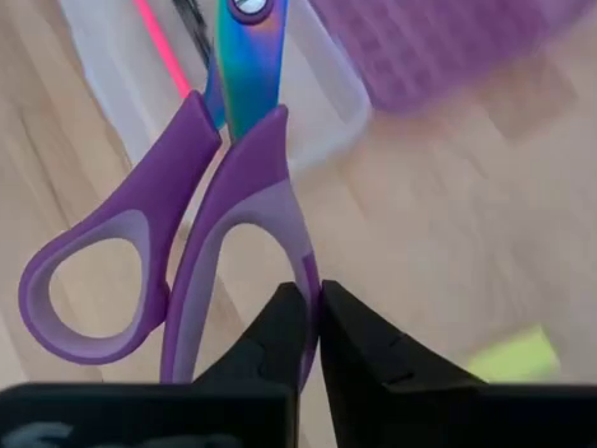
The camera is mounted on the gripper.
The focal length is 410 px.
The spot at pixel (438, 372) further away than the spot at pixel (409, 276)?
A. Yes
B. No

B

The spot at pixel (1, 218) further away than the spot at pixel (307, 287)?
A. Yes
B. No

A

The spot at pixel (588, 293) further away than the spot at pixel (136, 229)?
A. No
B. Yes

B

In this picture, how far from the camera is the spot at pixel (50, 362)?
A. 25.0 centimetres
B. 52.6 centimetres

A

